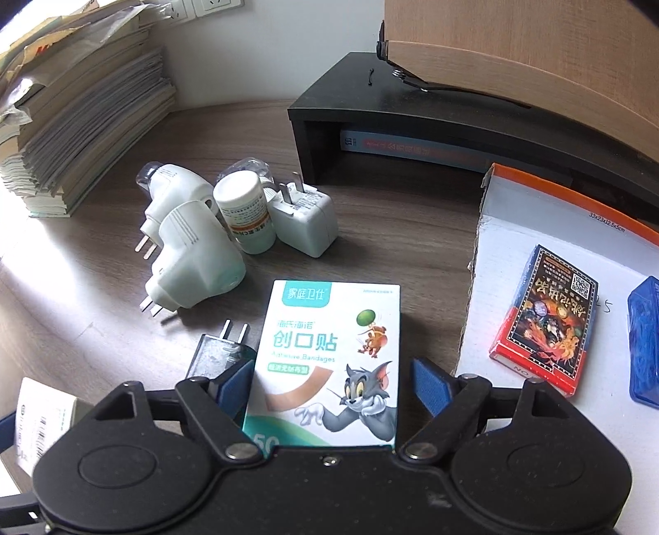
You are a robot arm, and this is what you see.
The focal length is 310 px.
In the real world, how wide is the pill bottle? ~3.0 cm.
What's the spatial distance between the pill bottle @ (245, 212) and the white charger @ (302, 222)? ~3.8 cm.
